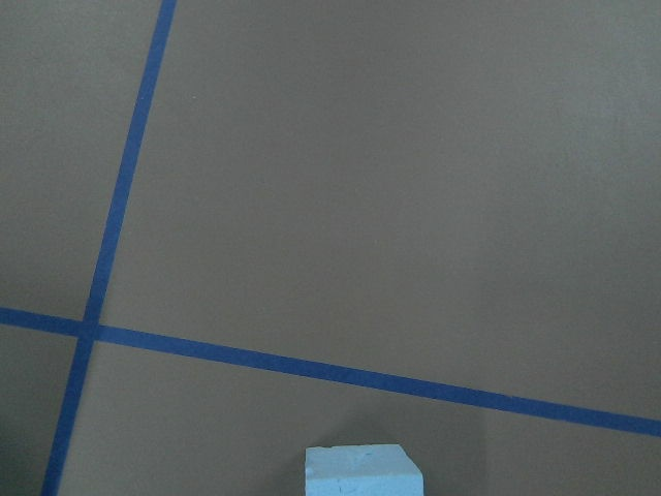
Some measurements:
Camera-to-point 435,371 range? Answer in a sentence. Point 435,371 appears at a camera distance of 30.3cm.
Less than 70cm between the lens and point 11,174? True or false? True
Next, the distance between point 435,371 and point 214,105. Answer in a sentence. Measured in 3D, the distance from point 435,371 to point 214,105 is 22.6cm.
Work out how far point 641,466 is from the camera's viewpoint. Answer in a sentence. Point 641,466 sits 29.9cm from the camera.
Where along the depth axis is point 560,344, counting from the camera? Answer in a sentence. Point 560,344 is at a depth of 30.8cm.
What's the range from the camera to point 476,286? Answer in a sentence. Point 476,286 sits 31.1cm from the camera.
Give me the depth of point 412,274. Answer in a sentence. From the viewpoint of this photo, point 412,274 is 31.1cm away.
